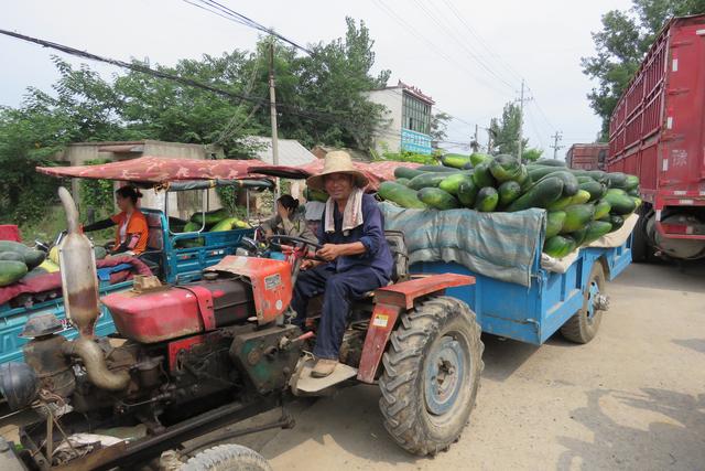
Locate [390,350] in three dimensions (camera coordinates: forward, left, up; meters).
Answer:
(2.87, -0.23, -0.69)

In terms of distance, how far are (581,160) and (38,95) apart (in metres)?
21.6

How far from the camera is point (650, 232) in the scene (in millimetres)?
8117

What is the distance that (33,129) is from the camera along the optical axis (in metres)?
14.1

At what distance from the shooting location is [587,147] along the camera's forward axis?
21.1m

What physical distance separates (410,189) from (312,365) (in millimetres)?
2466

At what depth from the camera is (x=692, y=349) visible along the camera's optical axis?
475cm

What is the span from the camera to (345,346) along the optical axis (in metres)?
3.07

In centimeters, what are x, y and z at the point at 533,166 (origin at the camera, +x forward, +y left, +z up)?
(493, -188, 72)

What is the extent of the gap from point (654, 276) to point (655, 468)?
6337 mm

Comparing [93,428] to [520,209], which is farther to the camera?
[520,209]

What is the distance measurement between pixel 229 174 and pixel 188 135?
1167 centimetres

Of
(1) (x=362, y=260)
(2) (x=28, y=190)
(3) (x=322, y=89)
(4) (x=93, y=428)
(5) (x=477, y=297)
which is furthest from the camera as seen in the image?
(3) (x=322, y=89)

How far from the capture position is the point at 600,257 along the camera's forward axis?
5.30 meters

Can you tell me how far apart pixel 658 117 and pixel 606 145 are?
1468cm

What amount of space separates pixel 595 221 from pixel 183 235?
15.7 feet

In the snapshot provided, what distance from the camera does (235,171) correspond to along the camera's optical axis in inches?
272

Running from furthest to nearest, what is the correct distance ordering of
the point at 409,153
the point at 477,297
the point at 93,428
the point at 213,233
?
1. the point at 409,153
2. the point at 213,233
3. the point at 477,297
4. the point at 93,428

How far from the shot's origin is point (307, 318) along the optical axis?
3225mm

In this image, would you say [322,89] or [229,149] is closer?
[229,149]

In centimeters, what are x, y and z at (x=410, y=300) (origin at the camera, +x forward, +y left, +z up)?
(290, -35, -40)

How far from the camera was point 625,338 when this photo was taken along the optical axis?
511 cm

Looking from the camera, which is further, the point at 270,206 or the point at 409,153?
the point at 409,153
